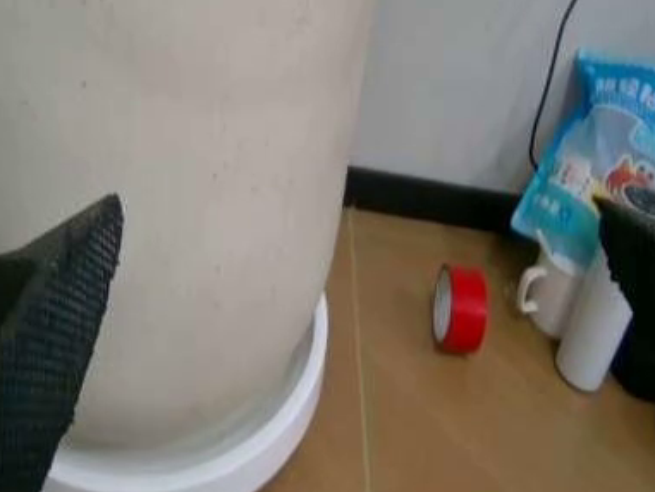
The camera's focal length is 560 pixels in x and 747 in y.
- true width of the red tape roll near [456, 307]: 7.6cm
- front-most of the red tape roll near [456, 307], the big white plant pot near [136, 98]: the big white plant pot
